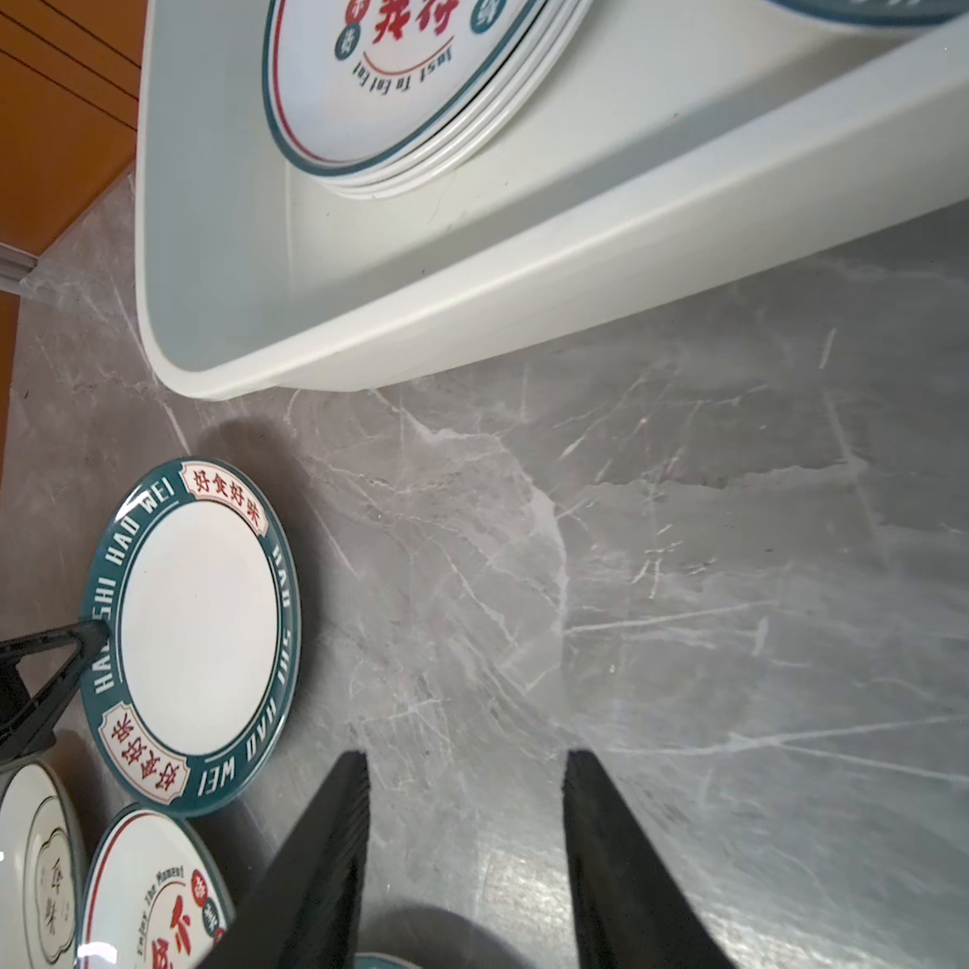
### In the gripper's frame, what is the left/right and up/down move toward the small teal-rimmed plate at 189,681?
left by 6.2 in, then down by 6.3 in

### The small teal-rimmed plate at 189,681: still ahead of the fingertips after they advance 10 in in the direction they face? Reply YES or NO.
NO

